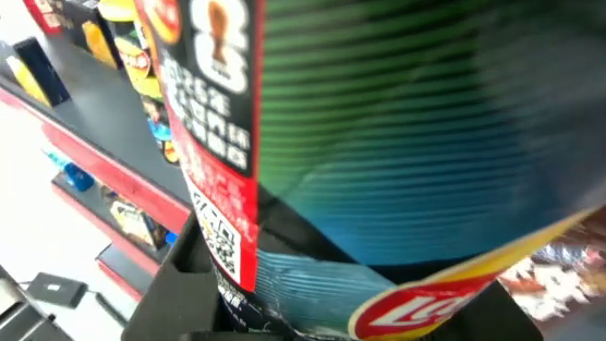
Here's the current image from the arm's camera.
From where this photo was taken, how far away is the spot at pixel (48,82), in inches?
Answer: 21.0
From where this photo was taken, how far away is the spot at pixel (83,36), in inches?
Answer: 24.5
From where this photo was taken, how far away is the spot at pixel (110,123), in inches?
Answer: 19.4
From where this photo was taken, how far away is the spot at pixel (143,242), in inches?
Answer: 32.5
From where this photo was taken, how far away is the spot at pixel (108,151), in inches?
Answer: 17.9
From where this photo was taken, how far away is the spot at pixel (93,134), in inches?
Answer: 18.8
